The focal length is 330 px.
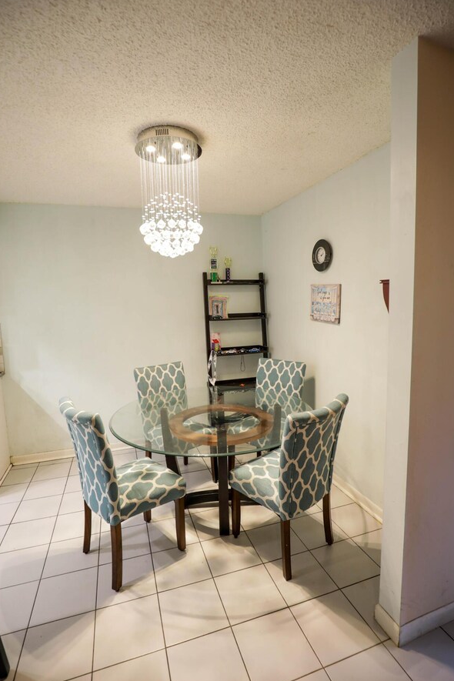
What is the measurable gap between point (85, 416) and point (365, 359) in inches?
73.8

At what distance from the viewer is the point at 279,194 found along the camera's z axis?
3.05 m

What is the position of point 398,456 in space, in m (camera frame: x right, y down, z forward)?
(0.73, 0.49, 1.42)

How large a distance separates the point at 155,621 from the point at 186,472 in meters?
1.41

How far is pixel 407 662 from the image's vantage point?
1.42 m

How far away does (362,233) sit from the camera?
2.38 metres

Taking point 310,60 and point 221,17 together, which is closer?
point 221,17

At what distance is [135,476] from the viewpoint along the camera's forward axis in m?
2.05

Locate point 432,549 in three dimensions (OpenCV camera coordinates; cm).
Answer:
(92, 93, 150)

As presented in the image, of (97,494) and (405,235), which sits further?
(97,494)

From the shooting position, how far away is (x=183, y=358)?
3.68 meters

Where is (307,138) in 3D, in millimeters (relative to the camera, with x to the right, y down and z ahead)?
(478, -1199, 1990)

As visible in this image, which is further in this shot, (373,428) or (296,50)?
(373,428)

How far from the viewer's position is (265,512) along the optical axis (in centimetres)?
245

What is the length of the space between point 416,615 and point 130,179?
3.13m

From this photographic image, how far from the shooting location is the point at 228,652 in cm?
148

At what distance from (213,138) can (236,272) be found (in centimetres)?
186

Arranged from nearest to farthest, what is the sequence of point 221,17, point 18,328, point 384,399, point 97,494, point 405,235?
point 221,17, point 405,235, point 97,494, point 384,399, point 18,328

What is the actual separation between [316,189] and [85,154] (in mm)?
1803

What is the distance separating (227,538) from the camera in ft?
7.20

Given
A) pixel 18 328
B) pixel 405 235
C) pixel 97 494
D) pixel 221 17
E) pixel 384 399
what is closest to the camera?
pixel 221 17

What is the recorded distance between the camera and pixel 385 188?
214 cm

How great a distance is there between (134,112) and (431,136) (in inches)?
52.4
